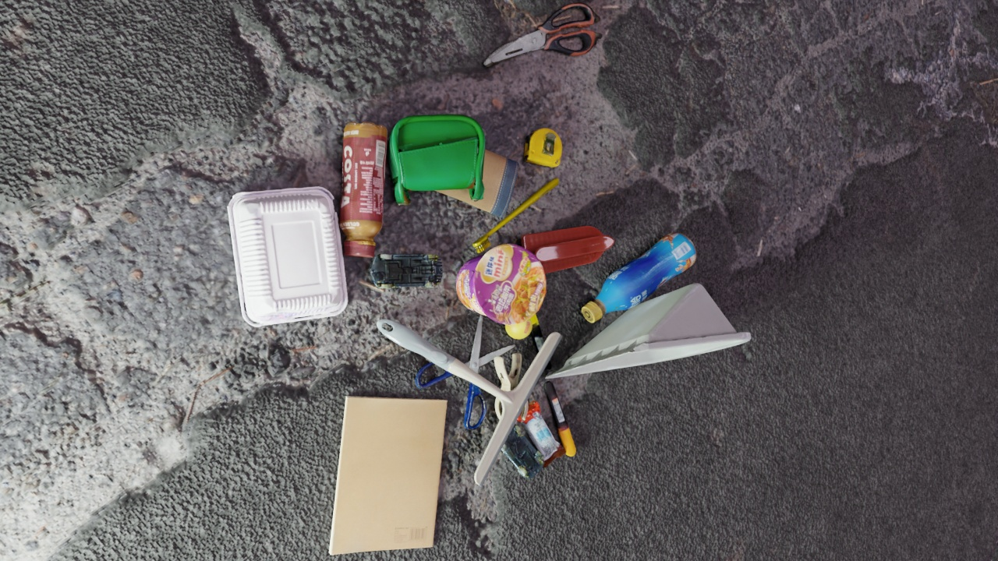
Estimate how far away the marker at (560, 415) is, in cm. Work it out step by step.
Edges: (547, 381), (572, 457)
Actual size across the line of sight: about 12.5 cm
Size in the image = sqrt((572 - 547)^2 + (457 - 381)^2) = 80 px
Focal length: about 720 px
Depth = focal length * actual size / size in the image = 720 * 12.5 / 80 = 112.5 cm
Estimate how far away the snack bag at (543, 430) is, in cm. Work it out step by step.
Edges: (526, 405), (555, 458)
Actual size across the line of sight: about 9.3 cm
Size in the image = sqrt((555 - 526)^2 + (458 - 405)^2) = 60 px
Depth = focal length * actual size / size in the image = 720 * 9.3 / 60 = 111.6 cm
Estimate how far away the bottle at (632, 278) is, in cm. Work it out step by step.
Edges: (583, 317), (692, 242)
Actual size across the line of sight: about 21.2 cm
Size in the image = sqrt((692 - 583)^2 + (317 - 242)^2) = 132 px
Depth = focal length * actual size / size in the image = 720 * 21.2 / 132 = 115.6 cm
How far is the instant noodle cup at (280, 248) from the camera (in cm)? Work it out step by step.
Edges: (279, 189), (297, 321)
Actual size across the line of sight: about 17.0 cm
Size in the image = sqrt((297 - 279)^2 + (321 - 189)^2) = 133 px
Depth = focal length * actual size / size in the image = 720 * 17.0 / 133 = 92.0 cm
